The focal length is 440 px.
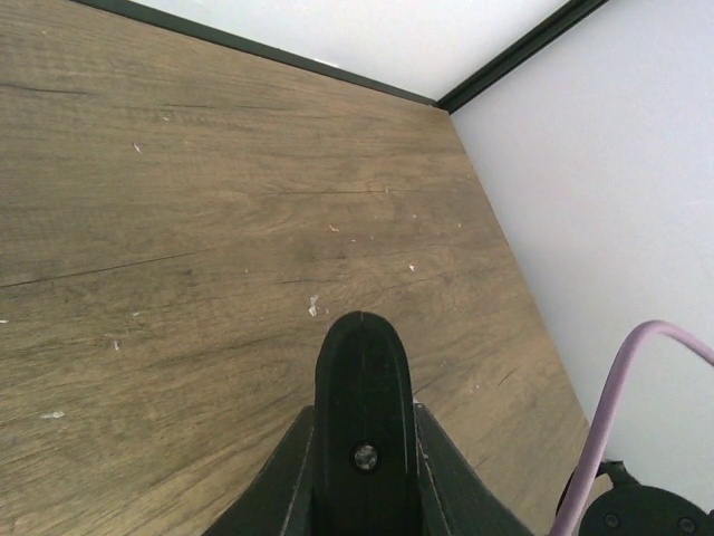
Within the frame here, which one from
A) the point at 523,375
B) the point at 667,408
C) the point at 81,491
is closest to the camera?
the point at 81,491

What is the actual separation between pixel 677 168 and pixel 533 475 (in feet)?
1.644

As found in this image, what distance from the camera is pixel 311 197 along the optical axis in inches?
17.94

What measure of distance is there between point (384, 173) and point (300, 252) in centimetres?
21.5

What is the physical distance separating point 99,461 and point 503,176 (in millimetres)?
765

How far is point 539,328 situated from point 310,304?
0.487m

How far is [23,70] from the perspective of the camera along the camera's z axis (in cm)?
29.5

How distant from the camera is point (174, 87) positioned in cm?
38.2

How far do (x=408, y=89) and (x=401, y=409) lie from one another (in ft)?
2.588

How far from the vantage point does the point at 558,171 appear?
2.493ft

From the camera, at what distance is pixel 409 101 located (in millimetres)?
723

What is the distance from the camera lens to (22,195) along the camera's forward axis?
265 mm

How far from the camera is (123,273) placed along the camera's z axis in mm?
290

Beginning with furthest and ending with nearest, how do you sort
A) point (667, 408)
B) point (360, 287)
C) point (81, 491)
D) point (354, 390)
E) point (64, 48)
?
point (667, 408) > point (360, 287) > point (64, 48) > point (81, 491) > point (354, 390)

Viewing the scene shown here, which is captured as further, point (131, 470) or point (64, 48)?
point (64, 48)

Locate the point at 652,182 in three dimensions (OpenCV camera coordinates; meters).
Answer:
(0.455, -0.140, 0.677)

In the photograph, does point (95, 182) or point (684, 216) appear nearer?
point (95, 182)

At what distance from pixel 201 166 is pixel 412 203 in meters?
0.303

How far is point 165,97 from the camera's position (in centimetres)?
37.1

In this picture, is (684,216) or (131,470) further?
(684,216)

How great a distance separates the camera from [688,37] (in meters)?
0.626

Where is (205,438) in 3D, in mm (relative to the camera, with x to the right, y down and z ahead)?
(-103, 110, 287)

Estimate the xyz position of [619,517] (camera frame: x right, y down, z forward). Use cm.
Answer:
(11.2, 10.7, 18.8)
